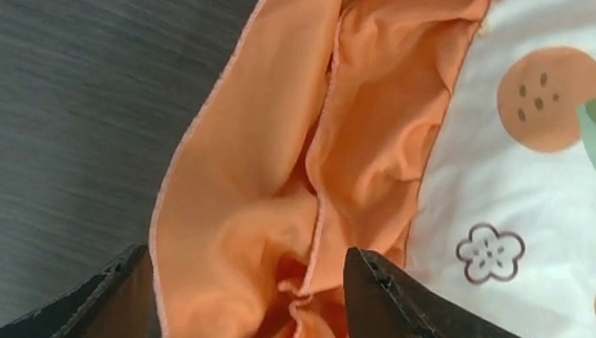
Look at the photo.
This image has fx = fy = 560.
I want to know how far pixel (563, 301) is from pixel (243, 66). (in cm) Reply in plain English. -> The segment joining pixel (563, 301) and pixel (243, 66) has a length of 14.1 cm.
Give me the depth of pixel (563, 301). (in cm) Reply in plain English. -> The camera sees pixel (563, 301) at a depth of 19.2 cm.
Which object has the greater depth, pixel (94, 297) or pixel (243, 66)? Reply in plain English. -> Comparing pixel (94, 297) with pixel (243, 66), the object at greater depth is pixel (243, 66).
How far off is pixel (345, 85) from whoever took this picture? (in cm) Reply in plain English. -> Pixel (345, 85) appears at a camera distance of 23.4 cm.
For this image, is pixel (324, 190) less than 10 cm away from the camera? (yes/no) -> no
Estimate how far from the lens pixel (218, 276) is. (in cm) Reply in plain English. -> Pixel (218, 276) is at a depth of 21.0 cm.
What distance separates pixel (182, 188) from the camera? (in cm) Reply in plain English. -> The distance between the lens and pixel (182, 188) is 20.6 cm.
